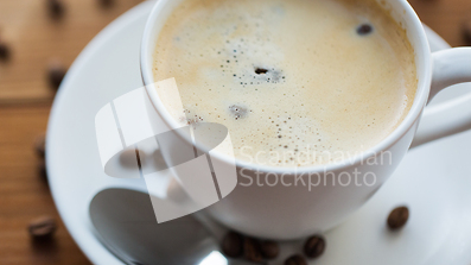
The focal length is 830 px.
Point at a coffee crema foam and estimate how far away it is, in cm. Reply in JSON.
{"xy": [288, 65], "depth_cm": 26.3}
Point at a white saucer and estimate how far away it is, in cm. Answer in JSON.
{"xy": [352, 248], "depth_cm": 27.2}
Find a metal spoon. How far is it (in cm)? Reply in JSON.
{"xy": [207, 260], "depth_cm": 26.6}
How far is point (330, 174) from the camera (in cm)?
23.2
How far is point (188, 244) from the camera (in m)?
0.270
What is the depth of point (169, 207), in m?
0.279
